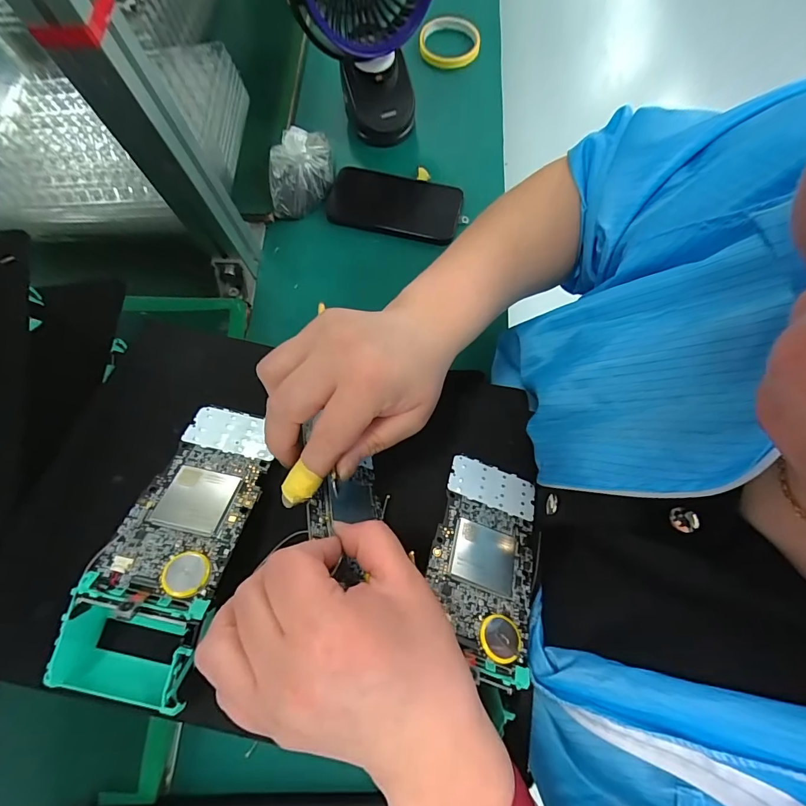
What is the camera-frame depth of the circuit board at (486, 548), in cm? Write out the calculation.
Edges: (495, 466), (470, 648)
Real size parallel to the image plane: about 12.2 cm
Apparent size = sqrt((495 - 470)^2 + (648 - 466)^2) = 184 px
Focal length: about 410 px
Depth = focal length * real size / apparent size = 410 * 12.2 / 184 = 27.2 cm
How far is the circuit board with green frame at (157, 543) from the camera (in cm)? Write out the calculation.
Edges: (214, 406), (110, 699)
Real size parallel to the image plane: about 19.3 cm
Apparent size = sqrt((214 - 110)^2 + (699 - 406)^2) = 311 px
Depth = focal length * real size / apparent size = 410 * 19.3 / 311 = 25.4 cm
